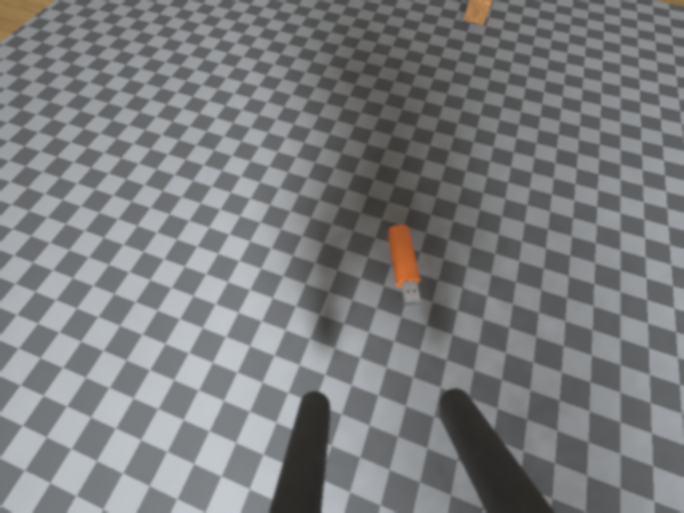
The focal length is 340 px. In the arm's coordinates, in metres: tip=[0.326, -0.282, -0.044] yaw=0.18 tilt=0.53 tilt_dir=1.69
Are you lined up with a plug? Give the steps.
Plug: pixel (404, 263)
Going straight down, the gripper lands at: (376, 411)
Error right in the picture ≈ 0.019 m
Error up in the picture ≈ 0.076 m
Picture right, in the arm's axes = (cos(yaw), sin(yaw)) = (cos(0.18), sin(0.18)) = (0.984, 0.179)
Picture up, in the arm's axes = (-sin(yaw), cos(yaw)) = (-0.179, 0.984)
Move = error right × picture right + error up × picture up = 0.019 × (0.984, 0.179) + 0.076 × (-0.179, 0.984) = (0.005, 0.078) m
New position = tip + move = (0.326, -0.282) + (0.005, 0.078) = (0.331, -0.204) m
Distance to move = √(0.005² + 0.078²) = 0.078 m
Lined up (within 0.02 m)? 0.078 ≥ 0.02, so no
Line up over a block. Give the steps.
Block: pixel (477, 11)
Going straight down, the gripper lands at: (376, 411)
Error right in the picture ≈ 0.111 m
Error up in the picture ≈ 0.324 m
Picture right, in the arm's axes = (cos(yaw), sin(yaw)) = (cos(0.18), sin(0.18)) = (0.984, 0.179)
Picture up, in the arm's axes = (-sin(yaw), cos(yaw)) = (-0.179, 0.984)
Move = error right × picture right + error up × picture up = 0.111 × (0.984, 0.179) + 0.324 × (-0.179, 0.984) = (0.051, 0.339) m
New position = tip + move = (0.326, -0.282) + (0.051, 0.339) = (0.377, 0.057) m
Distance to move = √(0.051² + 0.339²) = 0.343 m
Lined up already (within 0.02 m)? 0.343 ≥ 0.02, so no
